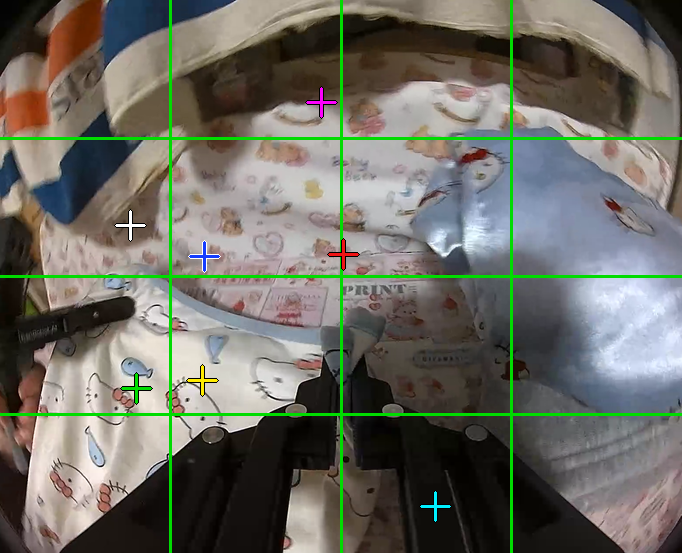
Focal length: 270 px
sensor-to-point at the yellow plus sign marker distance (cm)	12.4
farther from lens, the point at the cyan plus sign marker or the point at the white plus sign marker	point at the white plus sign marker
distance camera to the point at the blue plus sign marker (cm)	30.0
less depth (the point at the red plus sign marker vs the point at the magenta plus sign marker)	point at the magenta plus sign marker
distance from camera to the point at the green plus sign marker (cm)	11.7
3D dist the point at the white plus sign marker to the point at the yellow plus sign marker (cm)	29.7
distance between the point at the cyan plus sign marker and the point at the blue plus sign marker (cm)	33.0
